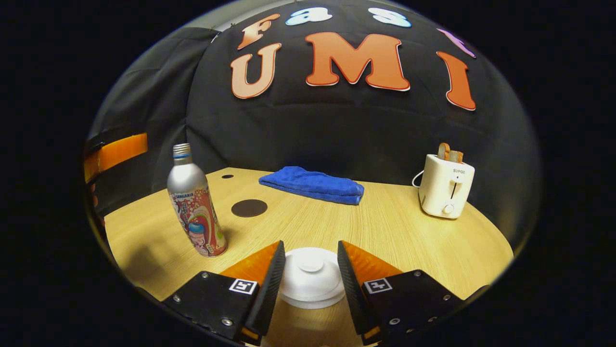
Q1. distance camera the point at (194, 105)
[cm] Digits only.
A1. 64.5

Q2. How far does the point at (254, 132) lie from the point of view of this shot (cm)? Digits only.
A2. 62.3

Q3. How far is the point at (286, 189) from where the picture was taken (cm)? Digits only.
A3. 49.0

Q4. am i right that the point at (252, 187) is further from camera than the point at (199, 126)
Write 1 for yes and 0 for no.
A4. 0

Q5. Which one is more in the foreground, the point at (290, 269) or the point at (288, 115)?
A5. point at (290, 269)

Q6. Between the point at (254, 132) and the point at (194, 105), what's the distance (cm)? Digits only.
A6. 54.7

